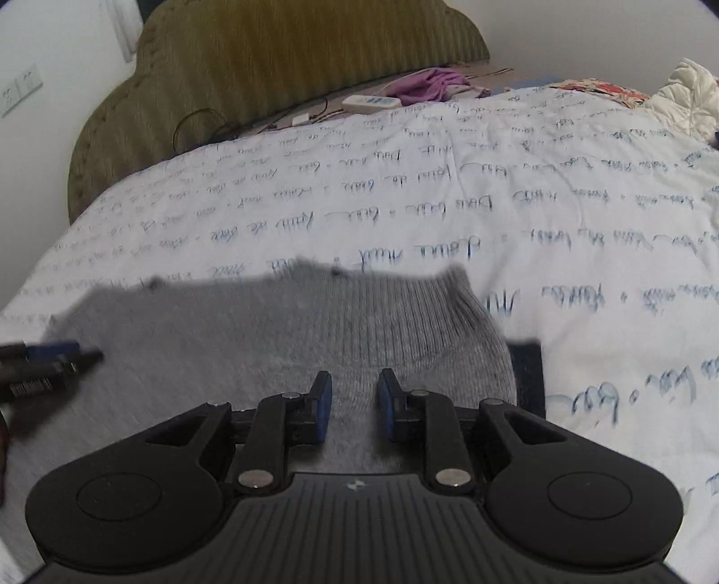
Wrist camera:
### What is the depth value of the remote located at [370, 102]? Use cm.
73.5cm

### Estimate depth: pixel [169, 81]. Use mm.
716mm

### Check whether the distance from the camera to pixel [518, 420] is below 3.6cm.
No

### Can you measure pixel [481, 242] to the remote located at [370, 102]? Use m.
0.687m

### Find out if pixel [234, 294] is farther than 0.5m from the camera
No

